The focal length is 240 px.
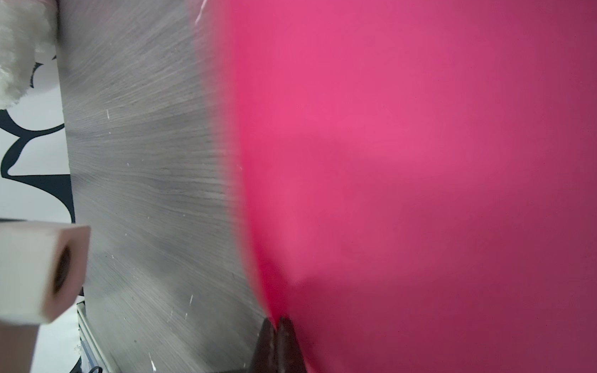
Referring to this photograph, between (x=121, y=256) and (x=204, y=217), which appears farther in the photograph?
(x=121, y=256)

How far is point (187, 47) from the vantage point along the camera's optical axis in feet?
0.438

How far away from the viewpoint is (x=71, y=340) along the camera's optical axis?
456 mm

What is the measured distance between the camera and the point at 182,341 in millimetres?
180

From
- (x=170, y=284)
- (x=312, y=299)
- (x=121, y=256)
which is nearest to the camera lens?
(x=312, y=299)

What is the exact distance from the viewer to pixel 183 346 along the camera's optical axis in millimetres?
179

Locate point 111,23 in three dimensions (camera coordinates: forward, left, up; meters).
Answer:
(0.201, 0.163, 0.133)

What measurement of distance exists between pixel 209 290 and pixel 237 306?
0.091 feet

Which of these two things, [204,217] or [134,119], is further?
[134,119]

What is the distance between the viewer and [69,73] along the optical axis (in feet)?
1.042

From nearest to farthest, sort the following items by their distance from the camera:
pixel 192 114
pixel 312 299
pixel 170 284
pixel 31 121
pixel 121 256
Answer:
1. pixel 312 299
2. pixel 192 114
3. pixel 170 284
4. pixel 121 256
5. pixel 31 121

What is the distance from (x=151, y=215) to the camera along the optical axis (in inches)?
7.48

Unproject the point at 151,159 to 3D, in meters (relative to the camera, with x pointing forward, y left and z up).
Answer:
(0.178, 0.114, 0.019)

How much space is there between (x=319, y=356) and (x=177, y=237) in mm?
123

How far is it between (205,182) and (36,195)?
512 mm

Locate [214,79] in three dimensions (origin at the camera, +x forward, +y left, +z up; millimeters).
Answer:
(121, 43, 51)

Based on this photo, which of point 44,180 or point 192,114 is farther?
point 44,180

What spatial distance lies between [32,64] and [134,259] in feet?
0.969

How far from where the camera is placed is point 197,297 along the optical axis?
0.523 ft

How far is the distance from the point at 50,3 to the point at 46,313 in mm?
444

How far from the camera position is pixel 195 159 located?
142 mm

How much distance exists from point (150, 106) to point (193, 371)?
188 mm

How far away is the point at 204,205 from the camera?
0.142 m
